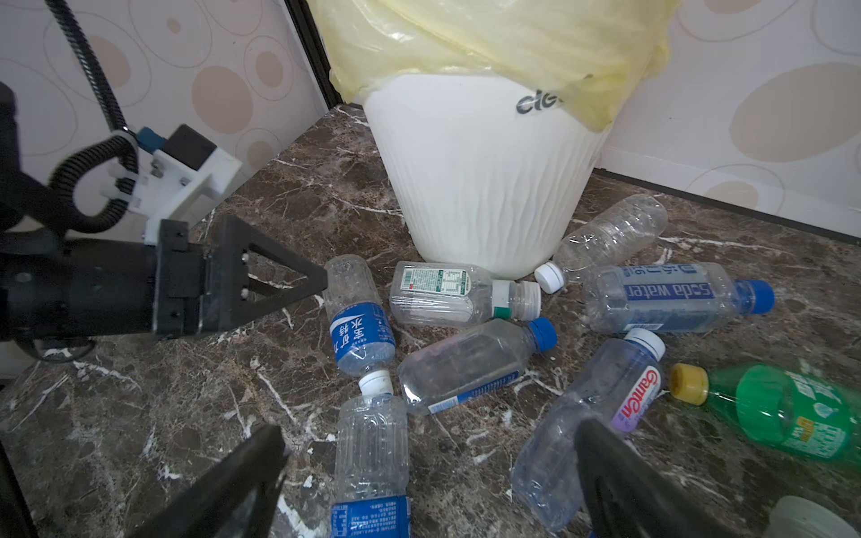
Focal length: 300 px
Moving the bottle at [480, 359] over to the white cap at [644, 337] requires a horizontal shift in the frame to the right.
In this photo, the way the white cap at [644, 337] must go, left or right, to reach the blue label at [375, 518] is left.
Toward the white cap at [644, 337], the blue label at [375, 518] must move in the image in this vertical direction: up.
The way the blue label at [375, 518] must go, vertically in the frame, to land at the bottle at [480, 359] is up.
